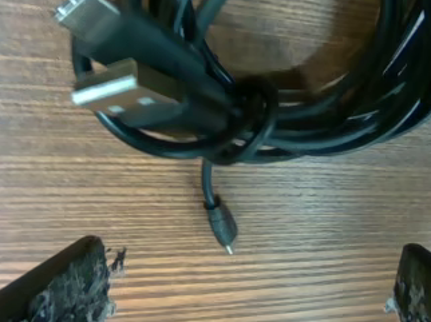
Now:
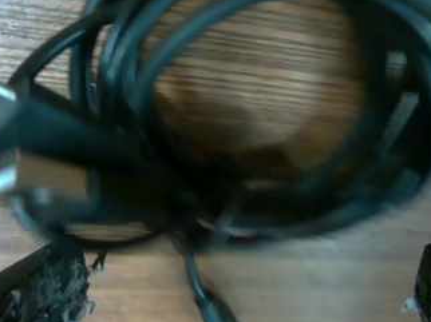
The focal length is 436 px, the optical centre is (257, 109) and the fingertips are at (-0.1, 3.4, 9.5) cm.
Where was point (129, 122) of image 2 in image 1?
[193, 40]
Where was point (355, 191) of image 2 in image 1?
[364, 115]
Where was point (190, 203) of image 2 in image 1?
[237, 117]
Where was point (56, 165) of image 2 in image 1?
[158, 76]
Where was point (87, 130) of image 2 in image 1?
[172, 46]
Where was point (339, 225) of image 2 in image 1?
[348, 146]
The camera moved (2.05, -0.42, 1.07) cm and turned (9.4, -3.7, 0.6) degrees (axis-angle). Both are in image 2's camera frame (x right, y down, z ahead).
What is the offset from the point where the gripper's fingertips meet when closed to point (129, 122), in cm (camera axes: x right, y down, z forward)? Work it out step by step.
Match in image 1: (193, 40)
Lens distortion: small
Without the rotation = (193, 40) rotated by (-9.4, 3.7, -0.6) degrees = (222, 113)
Shift in x = 222 - 129 = 93 px
Pixels from centre = 222 - 257 = -35 px
Depth = (focal length * move right - pixels from centre * move ahead) / shift = (436 * 2.05 - (-35) * 1.07) / 93 = (893.8 - (-37.45)) / 93 = 931.25 / 93 = 10.0 cm
Right of the camera = (x - centre x) * depth / focal length = (129 - 257) * 10.0 / 436 = -2.9 cm
Down from the camera = (y - centre y) * depth / focal length = (122 - 109) * 10.0 / 436 = 0.3 cm
From the fingertips = (right, down, depth) - fingertips = (-2.9, 0.3, 10.0) - (-0.1, 3.4, 9.5) = (-2.8, -3.1, 0.5) cm
Between the fingers? no
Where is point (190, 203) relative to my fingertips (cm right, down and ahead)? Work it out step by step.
Match in image 1: (237, 117)
Lens distortion: small
Without the rotation = (237, 117) rotated by (-9.4, 3.7, -0.6) degrees = (266, 189)
Shift in x = 266 - 190 = 76 px
Pixels from centre = 266 - 257 = 9 px
Depth = (focal length * move right - pixels from centre * move ahead) / shift = (436 * 2.05 - 9 * 1.07) / 76 = (893.8 - 9.63) / 76 = 884.17 / 76 = 11.6 cm
Right of the camera = (x - centre x) * depth / focal length = (190 - 257) * 11.6 / 436 = -1.8 cm
Down from the camera = (y - centre y) * depth / focal length = (203 - 109) * 11.6 / 436 = 2.5 cm
From the fingertips = (right, down, depth) - fingertips = (-1.8, 2.5, 11.6) - (-0.1, 3.4, 9.5) = (-1.7, -0.9, 2.1) cm
Between the fingers? no
